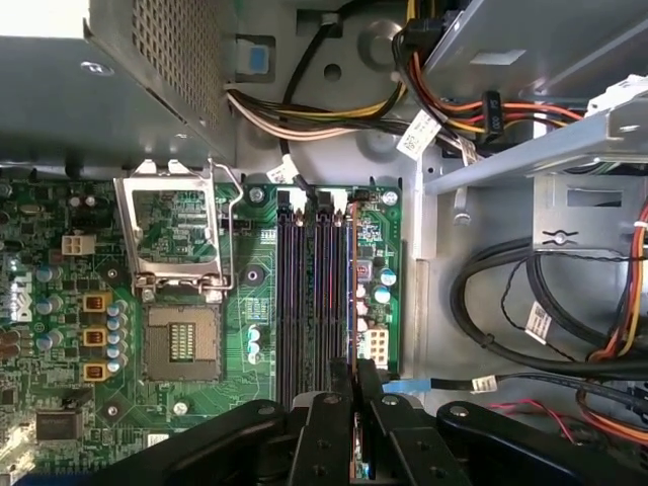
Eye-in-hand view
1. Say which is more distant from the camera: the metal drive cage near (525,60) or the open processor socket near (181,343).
open processor socket
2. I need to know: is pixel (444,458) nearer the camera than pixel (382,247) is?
Yes
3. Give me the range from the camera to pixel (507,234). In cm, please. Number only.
23.7
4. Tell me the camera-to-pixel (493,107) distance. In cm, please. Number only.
19.6
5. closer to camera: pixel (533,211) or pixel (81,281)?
pixel (533,211)
